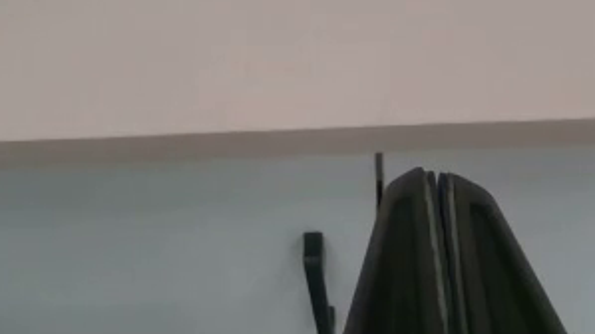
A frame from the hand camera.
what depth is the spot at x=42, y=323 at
About 46.2 cm
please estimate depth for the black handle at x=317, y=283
About 39.6 cm
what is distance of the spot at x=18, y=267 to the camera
About 41.3 cm
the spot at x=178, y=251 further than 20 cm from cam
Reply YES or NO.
YES
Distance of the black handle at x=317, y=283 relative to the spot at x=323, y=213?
About 4.8 cm
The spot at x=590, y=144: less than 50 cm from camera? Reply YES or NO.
YES
